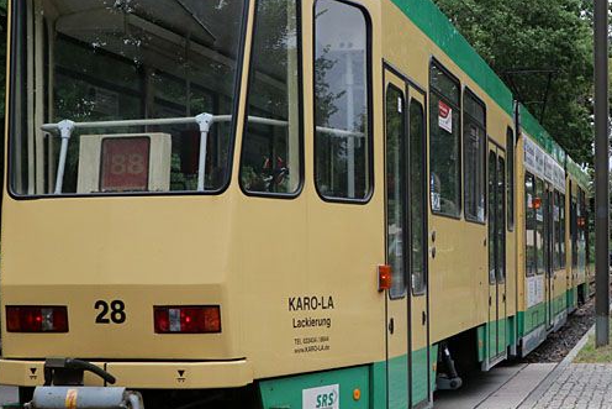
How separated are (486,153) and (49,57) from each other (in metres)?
5.69

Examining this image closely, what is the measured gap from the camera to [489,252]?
11357 millimetres

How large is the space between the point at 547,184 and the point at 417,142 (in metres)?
9.26

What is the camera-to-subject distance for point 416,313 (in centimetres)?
810

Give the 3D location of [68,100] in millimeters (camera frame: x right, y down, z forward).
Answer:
(-1401, -613, 6711)

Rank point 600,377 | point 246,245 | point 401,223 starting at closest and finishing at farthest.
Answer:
point 246,245 → point 401,223 → point 600,377

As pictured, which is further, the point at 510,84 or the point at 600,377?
the point at 510,84

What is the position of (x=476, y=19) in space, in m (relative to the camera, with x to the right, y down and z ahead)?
(5.47, -5.94, 35.47)

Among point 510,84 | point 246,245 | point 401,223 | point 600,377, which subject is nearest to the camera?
point 246,245

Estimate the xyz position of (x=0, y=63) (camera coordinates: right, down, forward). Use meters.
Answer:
(-4.06, -1.88, 15.19)

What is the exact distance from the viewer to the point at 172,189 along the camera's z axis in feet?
20.3

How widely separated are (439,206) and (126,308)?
11.4 ft

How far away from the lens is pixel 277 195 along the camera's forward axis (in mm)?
6382

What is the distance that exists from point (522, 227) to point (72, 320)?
8.72 meters

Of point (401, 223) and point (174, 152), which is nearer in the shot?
point (174, 152)

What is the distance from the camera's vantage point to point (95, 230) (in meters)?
6.27

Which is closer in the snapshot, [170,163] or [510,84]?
[170,163]

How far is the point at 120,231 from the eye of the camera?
6217 mm

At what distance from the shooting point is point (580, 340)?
1961 cm

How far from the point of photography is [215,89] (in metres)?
6.34

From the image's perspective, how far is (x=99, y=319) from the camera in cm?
622

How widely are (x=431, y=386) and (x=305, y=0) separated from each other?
10.9 ft

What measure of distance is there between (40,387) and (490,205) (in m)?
6.46
